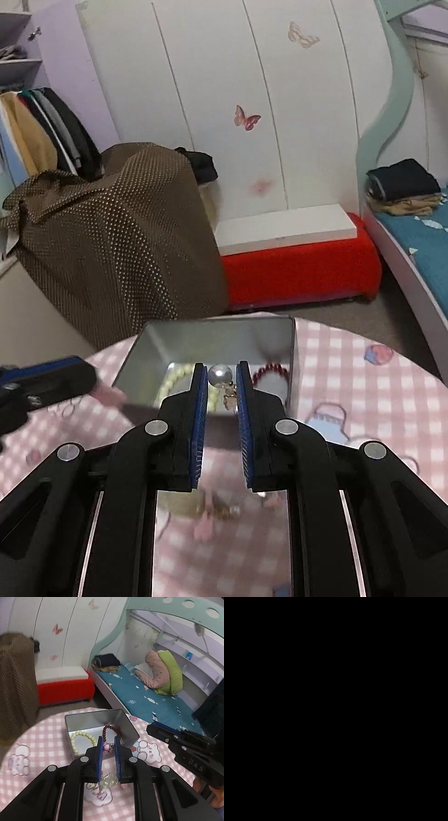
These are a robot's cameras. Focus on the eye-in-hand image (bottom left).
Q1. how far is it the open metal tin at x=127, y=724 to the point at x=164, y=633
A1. approx 84.7 in

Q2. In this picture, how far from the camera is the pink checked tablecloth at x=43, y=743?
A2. Around 8.3 in.

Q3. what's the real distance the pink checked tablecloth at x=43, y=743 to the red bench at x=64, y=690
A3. About 39.5 in apart.

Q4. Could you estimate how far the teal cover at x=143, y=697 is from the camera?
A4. Looks like 44.0 in.

